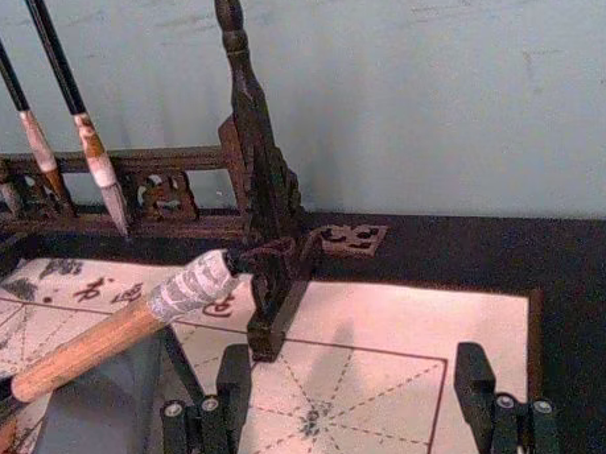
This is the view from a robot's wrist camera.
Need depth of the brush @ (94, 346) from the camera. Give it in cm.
19.3 cm
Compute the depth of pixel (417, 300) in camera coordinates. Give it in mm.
307 mm
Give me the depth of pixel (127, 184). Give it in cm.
32.2 cm
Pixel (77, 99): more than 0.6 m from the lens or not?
No
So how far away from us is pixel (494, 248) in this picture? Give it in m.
0.337 m
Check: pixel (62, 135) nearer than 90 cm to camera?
Yes
